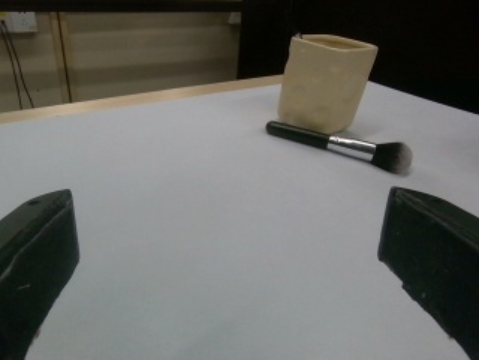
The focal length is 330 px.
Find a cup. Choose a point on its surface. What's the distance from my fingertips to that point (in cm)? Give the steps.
Where the fingertips would meet: pixel (224, 202), depth ~ 11.4 cm
Cup: pixel (331, 60), depth ~ 35.9 cm
Forward = object depth - fingertip depth = 35.9 - 11.4 = 24.5 cm
Right of the fingertips ~ 14.0 cm
Down from the fingertips ~ -14.0 cm
Total distance = sqrt(forward**2 + right**2 + down**2) = sqrt(24.5**2 + 14.0**2 + (-14.0)**2) = 31.5 cm
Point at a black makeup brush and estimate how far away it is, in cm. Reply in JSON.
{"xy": [388, 155], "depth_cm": 35.0}
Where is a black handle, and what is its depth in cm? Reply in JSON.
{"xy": [304, 137], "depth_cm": 39.2}
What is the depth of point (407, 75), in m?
0.87
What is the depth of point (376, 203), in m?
0.30
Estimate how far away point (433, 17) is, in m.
0.79
